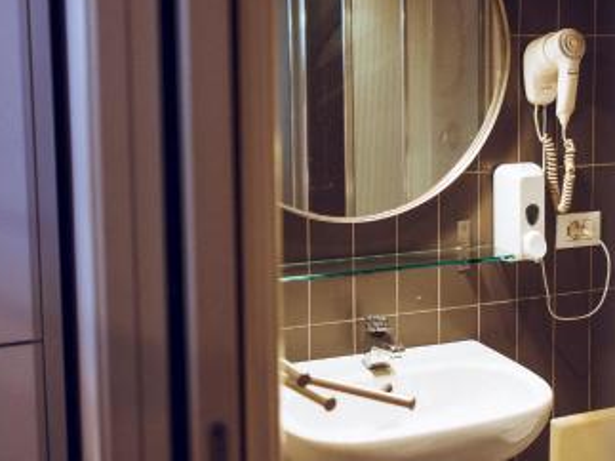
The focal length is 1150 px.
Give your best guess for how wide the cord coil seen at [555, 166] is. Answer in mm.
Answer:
60 millimetres.
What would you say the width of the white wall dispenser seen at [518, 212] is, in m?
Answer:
0.088 metres.
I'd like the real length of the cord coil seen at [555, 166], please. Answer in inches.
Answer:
7.5 inches.
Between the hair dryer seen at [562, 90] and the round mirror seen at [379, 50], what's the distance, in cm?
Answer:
32.1 centimetres.
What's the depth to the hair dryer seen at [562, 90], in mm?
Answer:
1982 millimetres.
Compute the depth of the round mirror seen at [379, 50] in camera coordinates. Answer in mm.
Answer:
1968 millimetres.
